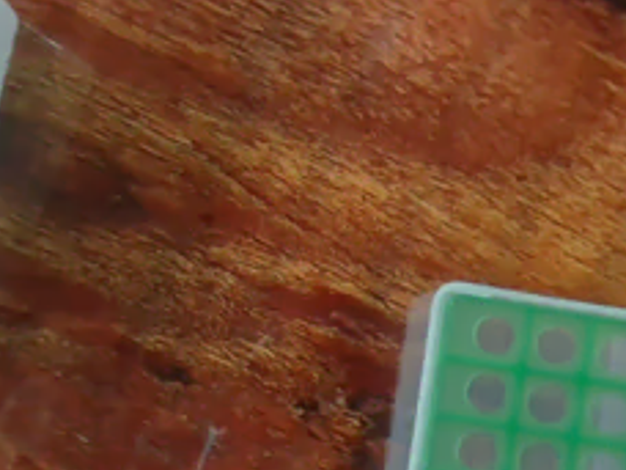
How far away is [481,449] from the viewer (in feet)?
1.12

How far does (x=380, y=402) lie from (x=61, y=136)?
160 mm

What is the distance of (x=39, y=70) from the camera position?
0.48 meters

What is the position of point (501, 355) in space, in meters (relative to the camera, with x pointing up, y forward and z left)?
(-0.034, 0.344, -0.052)

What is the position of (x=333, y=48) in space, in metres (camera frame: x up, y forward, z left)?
(0.072, 0.481, -0.008)

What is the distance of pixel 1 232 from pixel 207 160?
8.4 centimetres

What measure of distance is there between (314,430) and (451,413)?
139 millimetres

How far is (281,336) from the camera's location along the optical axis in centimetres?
47.6

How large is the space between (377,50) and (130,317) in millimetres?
140

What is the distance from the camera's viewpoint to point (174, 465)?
18.63 inches

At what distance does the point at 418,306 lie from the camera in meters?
0.47

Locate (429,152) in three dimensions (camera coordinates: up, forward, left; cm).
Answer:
(3.2, 48.1, -4.5)

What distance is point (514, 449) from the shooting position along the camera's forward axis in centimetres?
34.4

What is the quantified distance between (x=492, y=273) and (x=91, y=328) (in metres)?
0.16

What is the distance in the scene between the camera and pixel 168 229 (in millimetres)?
477

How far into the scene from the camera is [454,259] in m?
0.48

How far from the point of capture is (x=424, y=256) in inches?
18.85

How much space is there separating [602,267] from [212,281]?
0.494 ft
